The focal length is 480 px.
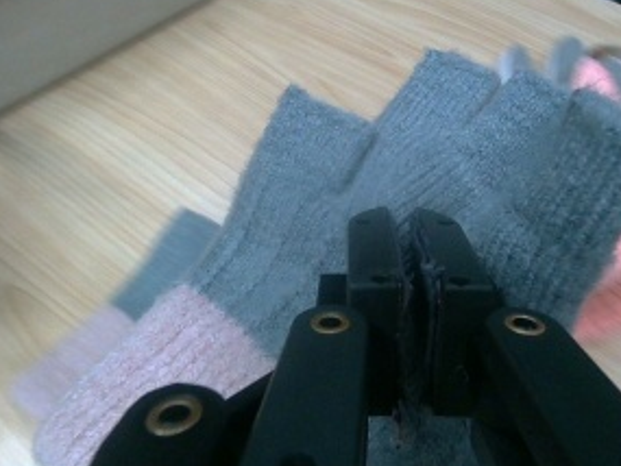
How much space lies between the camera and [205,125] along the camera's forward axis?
316 mm

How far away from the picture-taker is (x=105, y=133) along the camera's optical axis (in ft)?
1.030

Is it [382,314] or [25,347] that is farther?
[25,347]

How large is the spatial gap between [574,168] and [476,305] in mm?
45

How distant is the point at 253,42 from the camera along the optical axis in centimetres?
36.5

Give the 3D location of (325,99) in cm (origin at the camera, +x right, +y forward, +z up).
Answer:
(1.1, 32.6, 9.3)

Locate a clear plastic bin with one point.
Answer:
[33,22]

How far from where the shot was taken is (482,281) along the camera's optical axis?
0.231 feet

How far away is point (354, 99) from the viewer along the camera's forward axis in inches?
12.81

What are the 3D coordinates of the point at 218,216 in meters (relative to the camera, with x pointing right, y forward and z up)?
(-0.051, 0.274, 0.009)

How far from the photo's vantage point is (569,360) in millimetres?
58

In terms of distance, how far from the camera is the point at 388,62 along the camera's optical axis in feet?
1.142

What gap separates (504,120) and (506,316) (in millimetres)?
63

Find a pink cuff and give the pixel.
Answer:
(166, 364)

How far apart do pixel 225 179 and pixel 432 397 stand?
0.760ft

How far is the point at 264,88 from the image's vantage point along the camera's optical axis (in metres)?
0.335

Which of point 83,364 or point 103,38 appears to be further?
point 103,38

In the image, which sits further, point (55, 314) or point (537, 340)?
point (55, 314)

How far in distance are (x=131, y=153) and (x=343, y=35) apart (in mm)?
184
